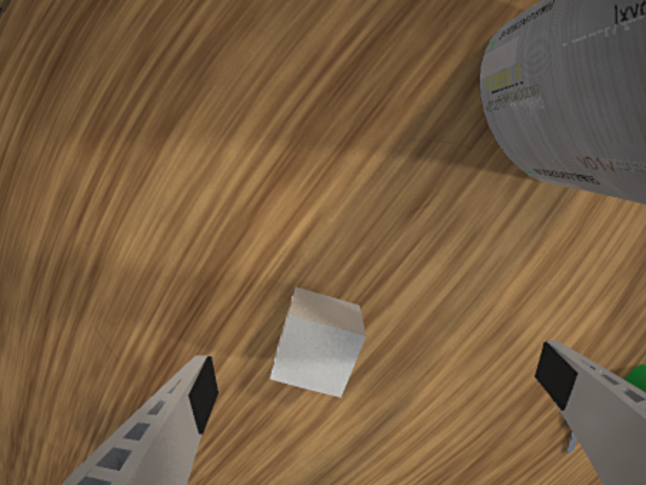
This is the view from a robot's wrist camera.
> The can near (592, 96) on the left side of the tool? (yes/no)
no
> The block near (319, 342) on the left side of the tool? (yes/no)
yes
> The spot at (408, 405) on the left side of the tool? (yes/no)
no
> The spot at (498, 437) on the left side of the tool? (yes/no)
no
